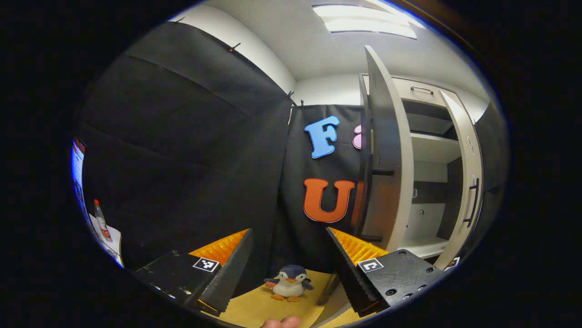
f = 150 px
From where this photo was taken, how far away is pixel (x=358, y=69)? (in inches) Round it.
55 in.
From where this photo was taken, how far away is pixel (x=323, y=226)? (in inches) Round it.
32 in.
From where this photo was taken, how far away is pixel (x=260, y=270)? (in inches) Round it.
28 in.
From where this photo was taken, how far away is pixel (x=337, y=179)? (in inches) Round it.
35 in.
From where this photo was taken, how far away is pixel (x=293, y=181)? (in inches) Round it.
37 in.
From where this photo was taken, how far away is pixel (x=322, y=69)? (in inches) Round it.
62 in.
